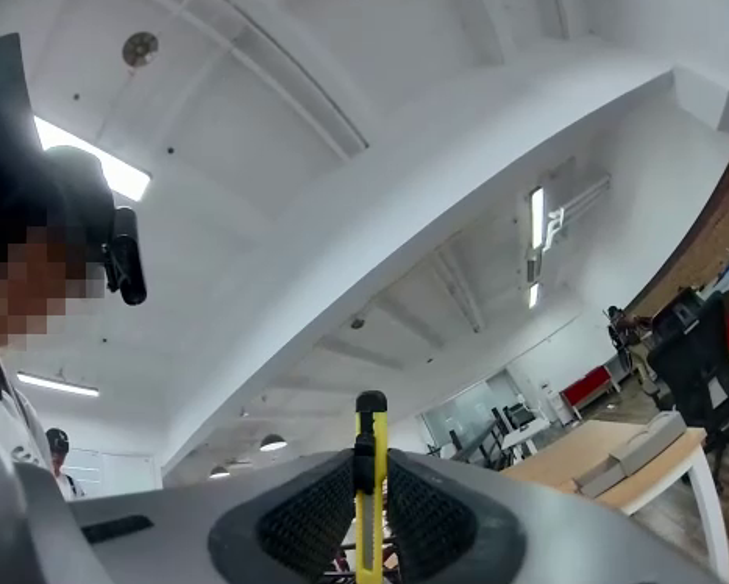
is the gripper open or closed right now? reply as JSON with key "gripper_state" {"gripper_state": "closed"}
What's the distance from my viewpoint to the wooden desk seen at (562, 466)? 0.70 m
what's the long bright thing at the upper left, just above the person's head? a ceiling light
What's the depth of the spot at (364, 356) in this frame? 5.31 m
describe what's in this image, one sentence A wrist-camera view of a gripper holding a yellow utility knife in a white-ceilinged workspace, with a person in a dark cap at the left and a wooden-topped table and black chair at the right.
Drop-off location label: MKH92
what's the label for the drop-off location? MKH92
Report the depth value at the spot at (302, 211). 2.29 m
